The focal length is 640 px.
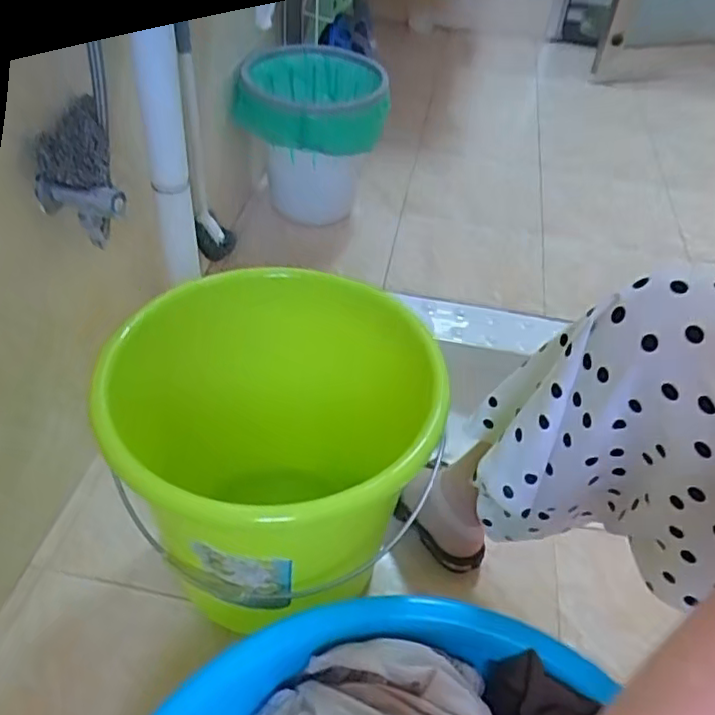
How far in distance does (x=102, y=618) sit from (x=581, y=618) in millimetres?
544

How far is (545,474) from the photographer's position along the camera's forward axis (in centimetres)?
54.8

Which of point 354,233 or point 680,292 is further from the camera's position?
point 354,233

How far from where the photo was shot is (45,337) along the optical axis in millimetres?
702

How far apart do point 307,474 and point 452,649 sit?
27.7cm

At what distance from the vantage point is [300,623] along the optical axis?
55.8 centimetres

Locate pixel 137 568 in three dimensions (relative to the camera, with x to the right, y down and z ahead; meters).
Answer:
(-0.255, 0.245, 0.739)

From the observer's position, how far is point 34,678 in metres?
0.658

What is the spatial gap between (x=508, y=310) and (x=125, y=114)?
71.2cm

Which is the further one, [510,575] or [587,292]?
[587,292]

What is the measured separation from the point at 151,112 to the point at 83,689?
0.632m

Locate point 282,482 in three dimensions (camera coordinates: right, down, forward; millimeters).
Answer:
(-91, 152, 775)

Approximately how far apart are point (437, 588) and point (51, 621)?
0.437 meters

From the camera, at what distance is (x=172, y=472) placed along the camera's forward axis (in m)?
0.762

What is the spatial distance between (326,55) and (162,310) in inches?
30.79

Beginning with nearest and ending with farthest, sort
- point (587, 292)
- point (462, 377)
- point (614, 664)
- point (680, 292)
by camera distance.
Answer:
1. point (680, 292)
2. point (614, 664)
3. point (462, 377)
4. point (587, 292)

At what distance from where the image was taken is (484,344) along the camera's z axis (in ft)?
3.654

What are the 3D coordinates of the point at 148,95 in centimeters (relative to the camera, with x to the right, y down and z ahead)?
(-23.5, -29.5, 71.6)

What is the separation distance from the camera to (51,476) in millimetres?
756

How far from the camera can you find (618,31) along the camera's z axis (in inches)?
83.31

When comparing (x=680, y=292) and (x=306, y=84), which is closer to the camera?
(x=680, y=292)

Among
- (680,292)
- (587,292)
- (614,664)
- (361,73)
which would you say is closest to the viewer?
(680,292)

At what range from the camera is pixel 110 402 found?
0.717 m
